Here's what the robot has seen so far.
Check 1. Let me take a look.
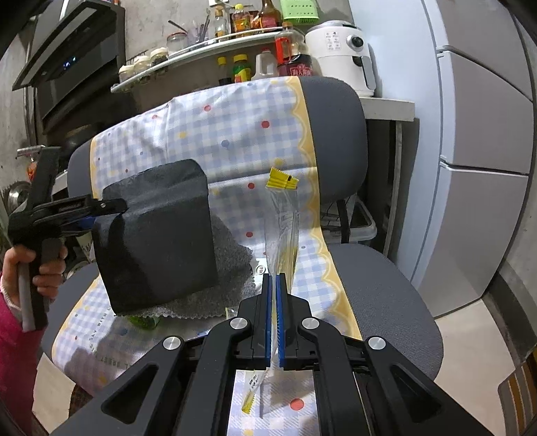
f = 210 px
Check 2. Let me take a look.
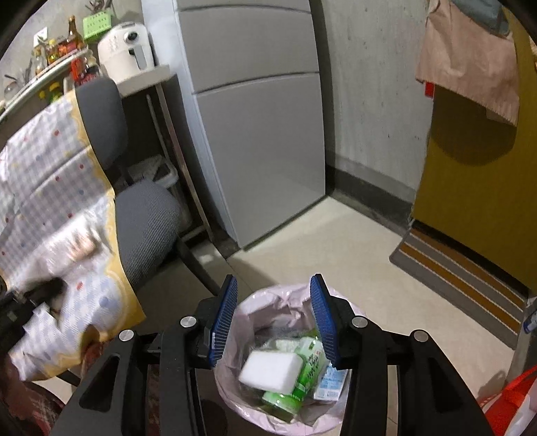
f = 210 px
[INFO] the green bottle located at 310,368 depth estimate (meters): 0.291
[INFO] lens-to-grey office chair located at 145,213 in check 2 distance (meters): 0.315
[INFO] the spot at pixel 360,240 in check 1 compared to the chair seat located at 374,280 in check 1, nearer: chair seat located at 374,280 in check 1
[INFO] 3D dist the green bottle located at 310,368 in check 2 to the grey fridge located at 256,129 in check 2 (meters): 0.643
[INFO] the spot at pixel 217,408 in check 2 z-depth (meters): 0.397
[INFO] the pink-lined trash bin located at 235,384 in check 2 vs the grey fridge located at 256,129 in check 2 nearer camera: pink-lined trash bin
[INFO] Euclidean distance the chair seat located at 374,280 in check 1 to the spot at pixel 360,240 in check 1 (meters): 0.321
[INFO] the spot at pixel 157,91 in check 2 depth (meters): 0.516
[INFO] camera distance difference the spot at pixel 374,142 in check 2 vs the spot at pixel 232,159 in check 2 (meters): 0.115
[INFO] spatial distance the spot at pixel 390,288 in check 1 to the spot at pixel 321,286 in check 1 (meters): 0.113
